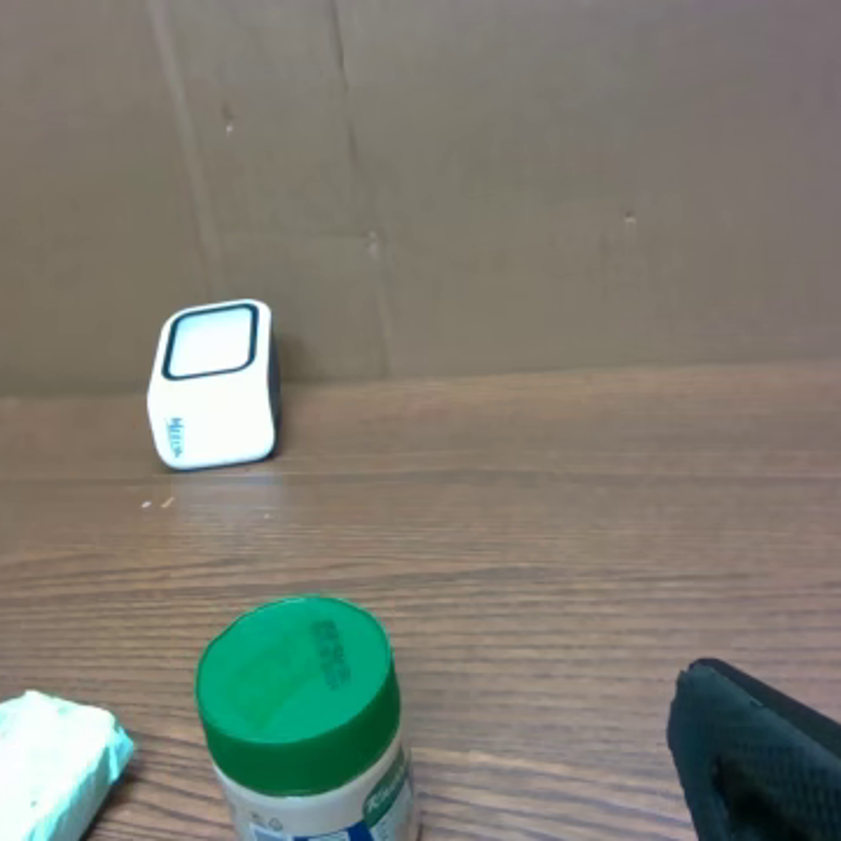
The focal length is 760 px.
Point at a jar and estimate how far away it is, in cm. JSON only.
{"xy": [297, 676], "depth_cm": 24.1}
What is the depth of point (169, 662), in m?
0.379
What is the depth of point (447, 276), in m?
0.599
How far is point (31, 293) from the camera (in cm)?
73.4
